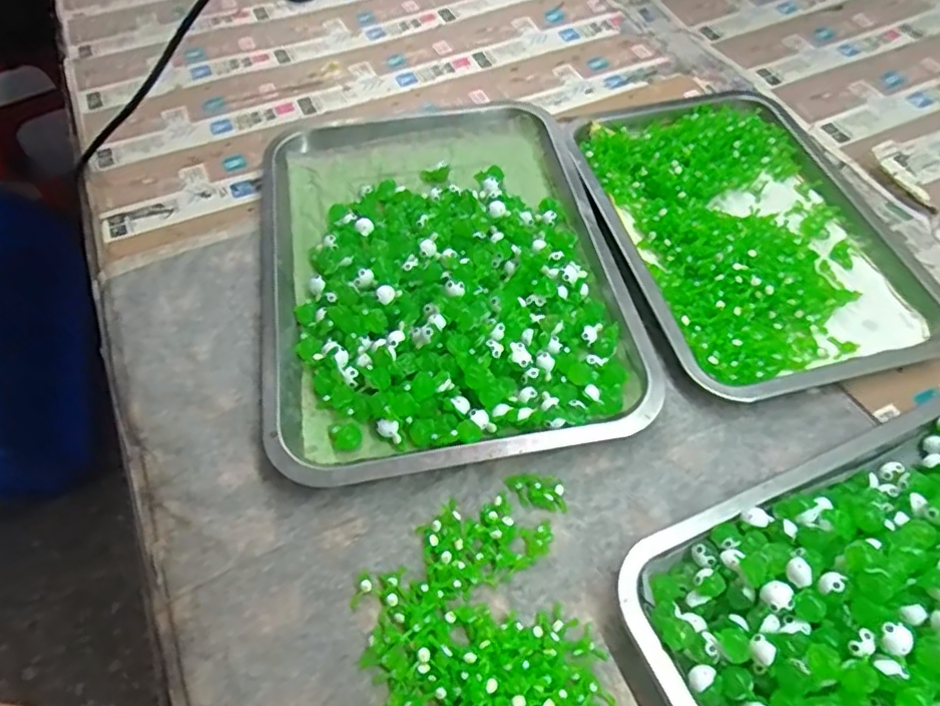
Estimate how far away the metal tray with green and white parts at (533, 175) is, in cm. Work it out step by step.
Edges: (260, 361), (661, 364)
Actual size ≈ 31.0 cm
Apparent size = √((661 - 260)² + (364 - 361)²) = 401 px
Focal length ≈ 630 px
Depth = focal length × actual size / apparent size = 630 × 31.0 / 401 = 48.7 cm
